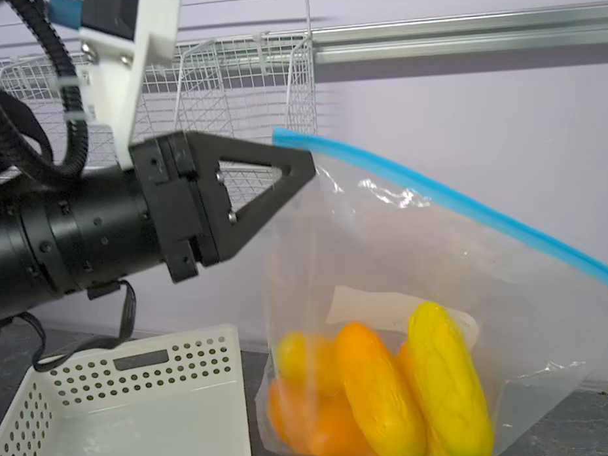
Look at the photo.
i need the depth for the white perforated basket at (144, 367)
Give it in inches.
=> Its depth is about 20.8 inches.
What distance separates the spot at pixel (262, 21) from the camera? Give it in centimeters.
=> The spot at pixel (262, 21) sits about 48.6 centimeters away.
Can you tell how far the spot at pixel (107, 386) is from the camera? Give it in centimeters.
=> 53.2 centimeters, roughly.
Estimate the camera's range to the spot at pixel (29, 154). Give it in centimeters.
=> The spot at pixel (29, 154) sits about 17.8 centimeters away.
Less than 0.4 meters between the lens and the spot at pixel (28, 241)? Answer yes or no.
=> Yes
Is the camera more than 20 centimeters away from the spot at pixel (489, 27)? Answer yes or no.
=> Yes
